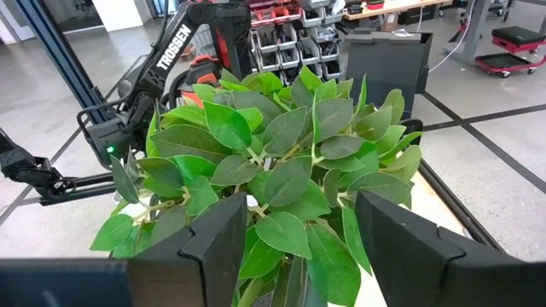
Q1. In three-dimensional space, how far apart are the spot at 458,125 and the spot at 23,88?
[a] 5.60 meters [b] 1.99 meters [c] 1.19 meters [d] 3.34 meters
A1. [a]

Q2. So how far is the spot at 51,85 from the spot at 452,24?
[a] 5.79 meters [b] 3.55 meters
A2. [a]

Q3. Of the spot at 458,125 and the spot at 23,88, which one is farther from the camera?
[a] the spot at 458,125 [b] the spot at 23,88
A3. [b]

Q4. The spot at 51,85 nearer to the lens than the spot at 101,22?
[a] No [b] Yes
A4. [b]

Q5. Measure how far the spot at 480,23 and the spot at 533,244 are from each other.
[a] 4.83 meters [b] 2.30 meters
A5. [b]

